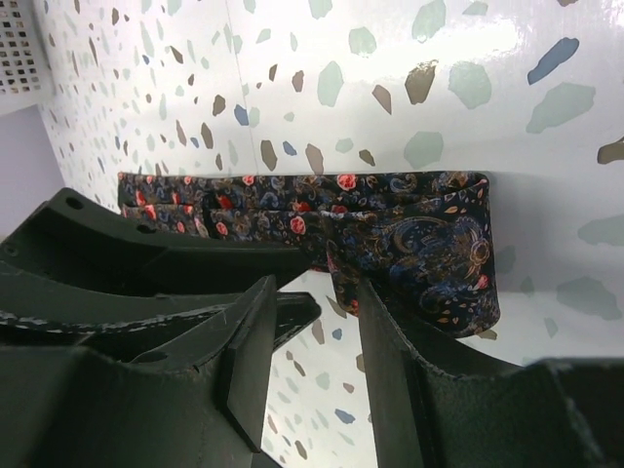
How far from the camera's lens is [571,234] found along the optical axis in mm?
131

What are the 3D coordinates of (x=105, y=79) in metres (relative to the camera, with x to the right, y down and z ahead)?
(-0.215, -0.162, 0.382)

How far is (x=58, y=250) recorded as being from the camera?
166 mm

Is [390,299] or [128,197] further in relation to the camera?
[128,197]

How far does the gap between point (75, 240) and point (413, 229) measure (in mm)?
145

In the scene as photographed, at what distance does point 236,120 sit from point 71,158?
0.47 m

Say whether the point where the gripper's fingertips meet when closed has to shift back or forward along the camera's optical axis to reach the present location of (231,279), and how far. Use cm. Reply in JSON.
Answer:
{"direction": "forward", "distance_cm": 4.0}

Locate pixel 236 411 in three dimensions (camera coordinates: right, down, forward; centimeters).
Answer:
(-1.7, 3.6, 8.0)

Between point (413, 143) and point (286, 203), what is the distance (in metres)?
0.09

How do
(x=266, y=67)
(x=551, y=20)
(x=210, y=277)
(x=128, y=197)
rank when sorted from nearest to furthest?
(x=551, y=20), (x=210, y=277), (x=266, y=67), (x=128, y=197)

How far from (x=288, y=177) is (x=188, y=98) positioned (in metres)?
0.12

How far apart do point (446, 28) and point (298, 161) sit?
0.340 ft

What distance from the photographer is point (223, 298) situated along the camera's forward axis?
0.15m

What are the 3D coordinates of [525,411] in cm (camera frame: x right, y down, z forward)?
(1.9, 1.6, 3.6)

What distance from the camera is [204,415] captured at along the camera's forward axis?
0.06 meters

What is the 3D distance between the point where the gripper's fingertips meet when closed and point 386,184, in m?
0.06

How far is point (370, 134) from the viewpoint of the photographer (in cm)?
17.7

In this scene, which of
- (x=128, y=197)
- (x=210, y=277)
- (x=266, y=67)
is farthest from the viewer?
(x=128, y=197)

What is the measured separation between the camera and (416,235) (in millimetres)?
130

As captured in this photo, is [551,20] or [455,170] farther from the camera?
[455,170]

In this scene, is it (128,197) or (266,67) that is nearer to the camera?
(266,67)

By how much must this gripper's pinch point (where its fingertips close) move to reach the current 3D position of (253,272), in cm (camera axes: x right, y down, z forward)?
(-3.1, -0.2, 4.0)

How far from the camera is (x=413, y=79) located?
6.03 inches

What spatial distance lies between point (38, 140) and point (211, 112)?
0.58 m

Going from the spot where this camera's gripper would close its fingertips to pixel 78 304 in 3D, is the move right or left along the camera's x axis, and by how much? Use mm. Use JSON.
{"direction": "left", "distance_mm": 85}

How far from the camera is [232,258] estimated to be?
0.18m

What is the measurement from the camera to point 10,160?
0.64 meters
